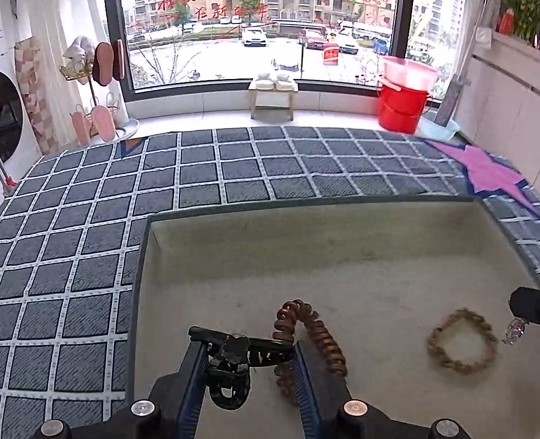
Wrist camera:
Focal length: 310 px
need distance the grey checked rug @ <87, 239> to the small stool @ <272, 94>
166.4 centimeters

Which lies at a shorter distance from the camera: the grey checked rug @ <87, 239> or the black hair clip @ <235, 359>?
the black hair clip

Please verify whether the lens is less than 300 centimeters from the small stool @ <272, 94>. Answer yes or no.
yes

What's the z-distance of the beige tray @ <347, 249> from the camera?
22.5 centimeters

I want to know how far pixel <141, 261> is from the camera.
17.4 centimeters

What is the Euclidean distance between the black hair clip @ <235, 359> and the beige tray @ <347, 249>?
14.3 centimeters

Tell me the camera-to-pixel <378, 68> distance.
182.0 centimeters

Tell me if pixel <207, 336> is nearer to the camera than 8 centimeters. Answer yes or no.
no

